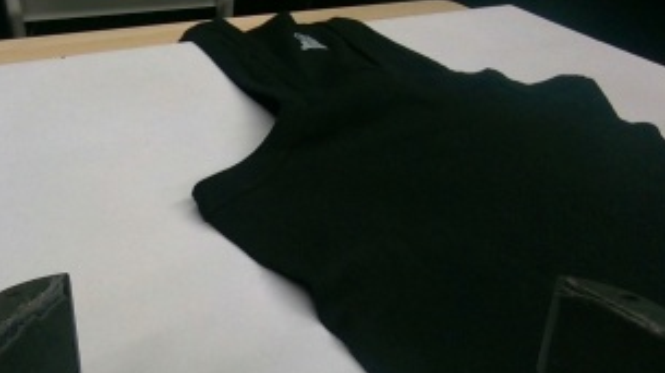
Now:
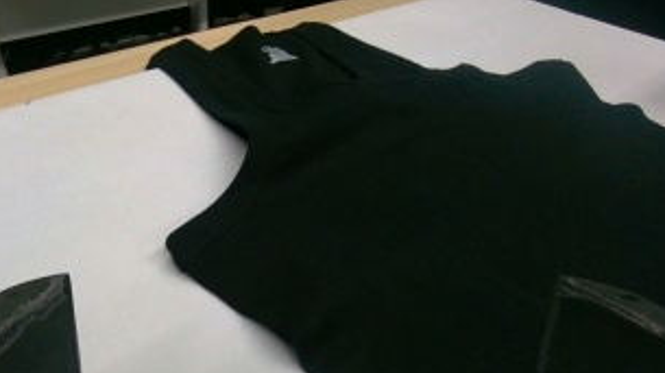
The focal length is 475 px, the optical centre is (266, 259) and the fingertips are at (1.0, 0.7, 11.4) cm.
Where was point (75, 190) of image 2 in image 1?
[104, 139]
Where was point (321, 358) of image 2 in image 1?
[338, 312]
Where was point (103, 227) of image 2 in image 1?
[130, 174]
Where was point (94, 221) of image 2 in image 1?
[122, 167]
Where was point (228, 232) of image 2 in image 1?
[253, 190]
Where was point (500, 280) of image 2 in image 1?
[512, 260]
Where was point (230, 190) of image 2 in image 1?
[256, 153]
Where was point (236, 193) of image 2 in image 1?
[262, 156]
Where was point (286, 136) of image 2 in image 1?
[315, 111]
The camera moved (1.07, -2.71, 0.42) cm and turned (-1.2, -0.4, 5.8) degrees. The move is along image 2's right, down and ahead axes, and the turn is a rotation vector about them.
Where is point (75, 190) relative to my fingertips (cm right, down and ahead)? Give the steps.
In image 1: (104, 139)
Lens distortion: small
Corrected for the turn = (104, 139) rotated by (1.2, 0.4, -5.8) degrees = (95, 146)
Parallax in y = 146 - 190 = -44 px
Pixels from centre = 146 - 259 = -113 px
Depth = (focal length · move down - pixels from centre · move ahead) / parallax = (475 · (-2.71) - (-113) · 0.42) / (-44) = (-1287.25 - (-47.46)) / (-44) = -1239.79 / (-44) = 28.2 cm
Right of the camera = (x - centre x) · depth / focal length = (75 - 266) · 28.2 / 475 = -11.3 cm
Down from the camera = (y - centre y) · depth / focal length = (190 - 259) · 28.2 / 475 = -4.1 cm
Offset = (right, down, depth) - fingertips = (-11.3, -4.1, 28.2) - (1.0, 0.7, 11.4) = (-12.3, -4.8, 16.8) cm
Between the fingers? no
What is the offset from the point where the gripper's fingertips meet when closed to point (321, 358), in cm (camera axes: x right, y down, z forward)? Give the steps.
In image 1: (338, 312)
Lens distortion: small
Corrected for the turn = (338, 312) rotated by (1.2, 0.4, -5.8) degrees = (346, 294)
Parallax in y = 294 - 358 = -64 px
Pixels from centre = 294 - 259 = 35 px
Depth = (focal length · move down - pixels from centre · move ahead) / parallax = (475 · (-2.71) - 35 · 0.42) / (-64) = (-1287.25 - 14.7) / (-64) = -1301.95 / (-64) = 20.3 cm
Right of the camera = (x - centre x) · depth / focal length = (321 - 266) · 20.3 / 475 = 2.4 cm
Down from the camera = (y - centre y) · depth / focal length = (358 - 259) · 20.3 / 475 = 4.2 cm
Offset = (right, down, depth) - fingertips = (2.4, 4.2, 20.3) - (1.0, 0.7, 11.4) = (1.4, 3.5, 8.9) cm
Between the fingers? no
